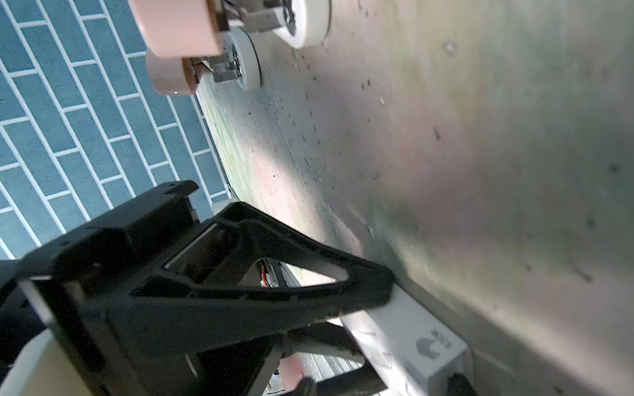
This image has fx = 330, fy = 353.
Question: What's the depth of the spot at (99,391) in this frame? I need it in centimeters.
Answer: 11.1

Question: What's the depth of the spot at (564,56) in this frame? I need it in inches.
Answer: 1.5

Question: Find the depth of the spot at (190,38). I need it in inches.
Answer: 3.5

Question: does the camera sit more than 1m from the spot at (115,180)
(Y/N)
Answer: N.

